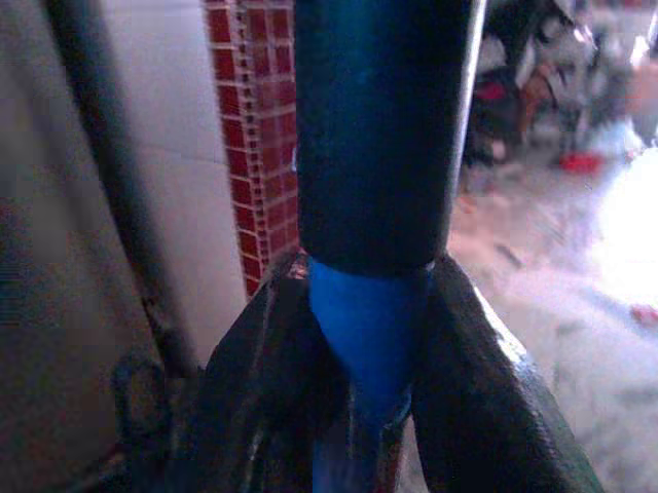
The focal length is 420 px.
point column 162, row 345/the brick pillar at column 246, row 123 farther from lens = Point column 162, row 345
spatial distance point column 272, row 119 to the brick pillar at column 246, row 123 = 4 cm
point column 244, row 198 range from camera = 70 cm
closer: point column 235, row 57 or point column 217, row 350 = Point column 217, row 350
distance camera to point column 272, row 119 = 64 cm
